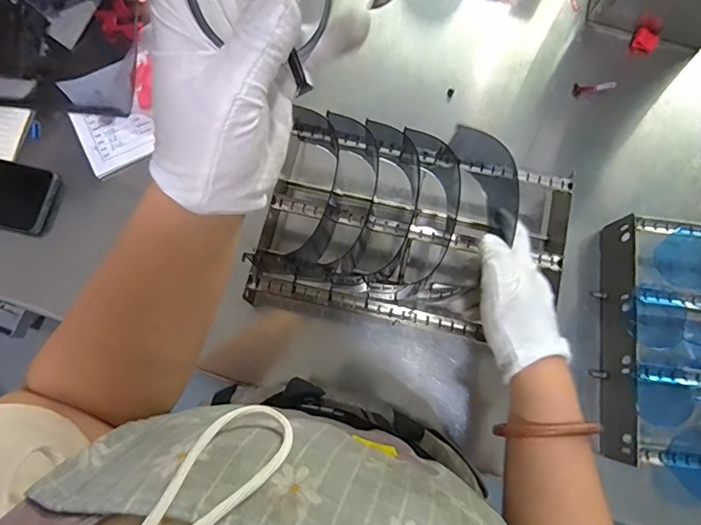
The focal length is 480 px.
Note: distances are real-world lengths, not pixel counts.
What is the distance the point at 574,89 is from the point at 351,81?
28.2 centimetres

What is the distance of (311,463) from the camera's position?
0.235 metres

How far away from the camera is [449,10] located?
625mm

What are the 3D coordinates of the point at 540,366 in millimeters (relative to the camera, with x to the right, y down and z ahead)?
(142, 78, 355)

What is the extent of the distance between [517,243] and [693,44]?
45.3cm

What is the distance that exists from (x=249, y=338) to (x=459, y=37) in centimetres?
52.6

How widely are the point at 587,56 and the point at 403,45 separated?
24.1 centimetres

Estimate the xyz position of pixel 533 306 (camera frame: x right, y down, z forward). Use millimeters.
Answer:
(142, 34, 369)

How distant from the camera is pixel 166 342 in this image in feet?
0.985

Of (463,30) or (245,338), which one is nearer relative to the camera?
(463,30)

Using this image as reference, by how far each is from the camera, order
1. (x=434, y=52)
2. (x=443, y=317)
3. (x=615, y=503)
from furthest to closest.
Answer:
(x=434, y=52)
(x=615, y=503)
(x=443, y=317)

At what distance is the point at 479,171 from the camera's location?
1.661 feet

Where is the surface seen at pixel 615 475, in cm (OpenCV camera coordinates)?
(28.9, 23.3, 52.1)

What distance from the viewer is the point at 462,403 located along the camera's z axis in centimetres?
50.7

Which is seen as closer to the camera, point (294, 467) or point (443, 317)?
point (294, 467)

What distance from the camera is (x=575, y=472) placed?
33.2cm

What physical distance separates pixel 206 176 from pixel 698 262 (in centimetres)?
60.5

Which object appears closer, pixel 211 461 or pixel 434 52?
pixel 211 461

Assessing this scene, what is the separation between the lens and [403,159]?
1.642 feet

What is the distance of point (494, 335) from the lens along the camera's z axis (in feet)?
1.221

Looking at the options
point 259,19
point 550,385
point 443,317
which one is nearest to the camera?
point 259,19

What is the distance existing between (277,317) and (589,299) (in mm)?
443

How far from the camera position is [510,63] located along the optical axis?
0.615m
